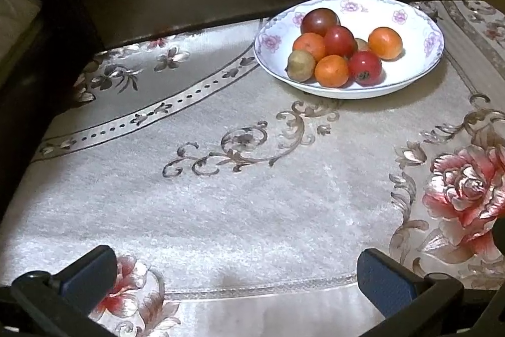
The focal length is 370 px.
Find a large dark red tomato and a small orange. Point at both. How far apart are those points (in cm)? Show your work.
Large dark red tomato: at (318, 21), depth ~ 33.6 cm
Small orange: at (332, 70), depth ~ 29.8 cm
Difference across the image ~ 6.0 cm
Depth difference = 33.6 - 29.8 = 3.8 cm
Straight-line distance = sqrt(difference across the image**2 + depth difference**2) = sqrt(6.0**2 + 3.8**2) = 7.1 cm
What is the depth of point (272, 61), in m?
0.34
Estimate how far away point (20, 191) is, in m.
0.31
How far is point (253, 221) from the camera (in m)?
0.25
